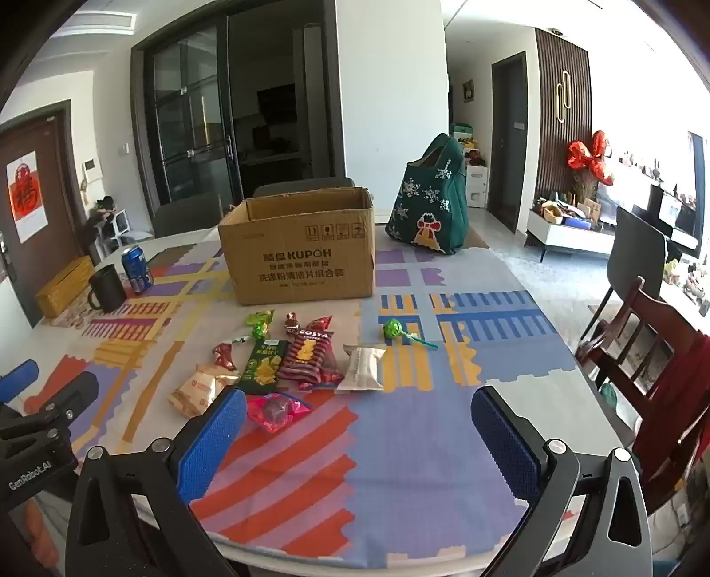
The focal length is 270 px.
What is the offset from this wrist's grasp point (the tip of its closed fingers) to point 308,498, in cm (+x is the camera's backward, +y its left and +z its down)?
(-6.6, 4.6, 13.4)

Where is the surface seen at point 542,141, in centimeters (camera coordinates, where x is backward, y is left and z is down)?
(-172.9, -165.7, -149.1)

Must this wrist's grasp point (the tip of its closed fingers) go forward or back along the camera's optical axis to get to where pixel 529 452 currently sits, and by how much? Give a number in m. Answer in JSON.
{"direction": "back", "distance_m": 0.069}

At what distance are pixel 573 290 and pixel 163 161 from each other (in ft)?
10.831

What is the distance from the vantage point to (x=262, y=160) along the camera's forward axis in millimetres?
3031

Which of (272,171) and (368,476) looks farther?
(272,171)

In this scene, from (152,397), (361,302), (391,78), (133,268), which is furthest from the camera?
(391,78)

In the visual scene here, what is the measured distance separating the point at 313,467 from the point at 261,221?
1.020 ft

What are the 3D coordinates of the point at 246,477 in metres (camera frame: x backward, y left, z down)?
(-0.209, 0.108, 0.164)

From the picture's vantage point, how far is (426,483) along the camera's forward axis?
0.665 ft

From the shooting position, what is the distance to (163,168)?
1.461 meters

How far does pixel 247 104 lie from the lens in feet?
9.027

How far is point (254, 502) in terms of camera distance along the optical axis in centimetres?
18.8

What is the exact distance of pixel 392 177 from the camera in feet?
4.748

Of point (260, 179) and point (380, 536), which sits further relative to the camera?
point (260, 179)

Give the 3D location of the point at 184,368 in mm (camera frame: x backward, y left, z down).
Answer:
(-324, 248, 89)

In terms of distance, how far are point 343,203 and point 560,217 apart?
222.3 centimetres

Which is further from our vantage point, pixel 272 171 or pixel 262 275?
pixel 272 171

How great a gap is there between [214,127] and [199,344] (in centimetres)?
174.5

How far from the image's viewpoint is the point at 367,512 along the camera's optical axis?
7.26 inches

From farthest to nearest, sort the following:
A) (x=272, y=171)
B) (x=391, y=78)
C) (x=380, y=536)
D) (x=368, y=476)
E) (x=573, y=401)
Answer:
(x=272, y=171) > (x=391, y=78) > (x=573, y=401) > (x=368, y=476) > (x=380, y=536)

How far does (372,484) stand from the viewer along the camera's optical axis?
20.7cm

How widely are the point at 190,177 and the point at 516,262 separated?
2.681 m

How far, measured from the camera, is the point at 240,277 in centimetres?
40.3

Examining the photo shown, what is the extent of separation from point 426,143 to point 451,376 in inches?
56.90

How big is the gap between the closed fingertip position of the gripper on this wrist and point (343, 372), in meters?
0.193

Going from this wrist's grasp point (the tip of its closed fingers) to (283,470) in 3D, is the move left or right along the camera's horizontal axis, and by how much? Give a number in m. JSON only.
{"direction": "left", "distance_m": 0.072}
